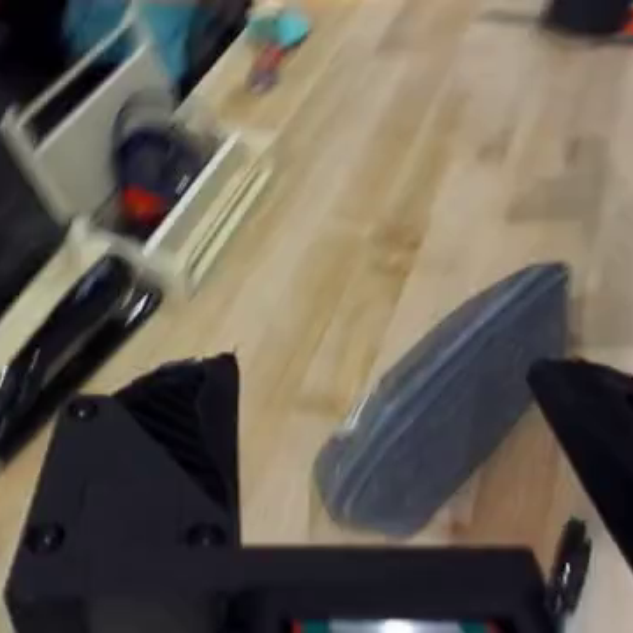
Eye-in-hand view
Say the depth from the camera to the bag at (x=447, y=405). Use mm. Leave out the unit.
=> 370
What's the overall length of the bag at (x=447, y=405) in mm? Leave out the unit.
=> 226
